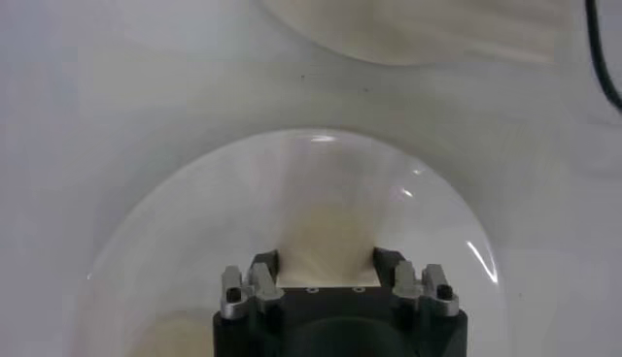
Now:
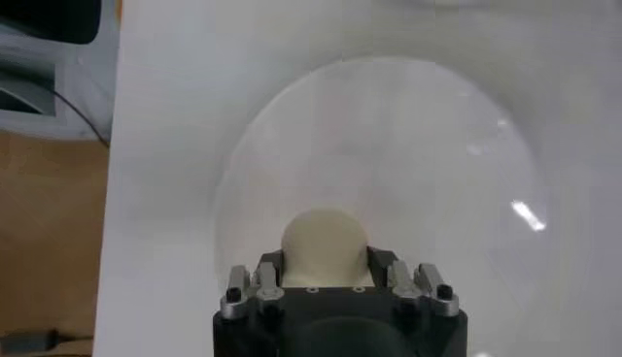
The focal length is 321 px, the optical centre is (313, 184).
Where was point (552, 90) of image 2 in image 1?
[513, 160]
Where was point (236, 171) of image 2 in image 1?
[111, 271]
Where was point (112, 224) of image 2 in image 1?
out of view
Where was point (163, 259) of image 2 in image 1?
out of view
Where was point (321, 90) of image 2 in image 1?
[225, 168]
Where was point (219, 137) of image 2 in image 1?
[94, 223]
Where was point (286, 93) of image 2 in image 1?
[179, 172]
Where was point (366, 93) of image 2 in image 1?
[286, 170]
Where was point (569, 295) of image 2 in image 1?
out of view
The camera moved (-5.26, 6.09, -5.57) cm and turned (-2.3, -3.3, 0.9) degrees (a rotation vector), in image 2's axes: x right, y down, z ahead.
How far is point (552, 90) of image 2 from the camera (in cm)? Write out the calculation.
Same point in image 1: (513, 160)
Lens distortion: small
With the camera's turn undone = (513, 160) rotated by (2.3, 3.3, -0.9) degrees = (540, 142)
Shift in y = 142 − 90 = 52 px
Pixels from centre = 142 − 184 = -42 px
Depth = (focal length × move down − pixels from centre × move ahead) ÷ shift = (321 × 6.09 − (-42) × (-5.57)) ÷ 52 = (1954.89 − 233.94) ÷ 52 = 1720.95 ÷ 52 = 33.1 cm
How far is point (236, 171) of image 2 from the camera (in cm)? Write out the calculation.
Same point in image 1: (111, 271)
Lens distortion: small
With the camera's turn undone = (111, 271) rotated by (2.3, 3.3, -0.9) degrees = (139, 258)
Shift in x = 139 − 236 = -97 px
Pixels from centre = 139 − 313 = -174 px
Depth = (focal length × move right − pixels from centre × move ahead) ÷ shift = (321 × (-5.26) − (-174) × (-5.57)) ÷ (-97) = (-1688.46 − 969.18) ÷ (-97) = -2657.64 ÷ (-97) = 27.4 cm
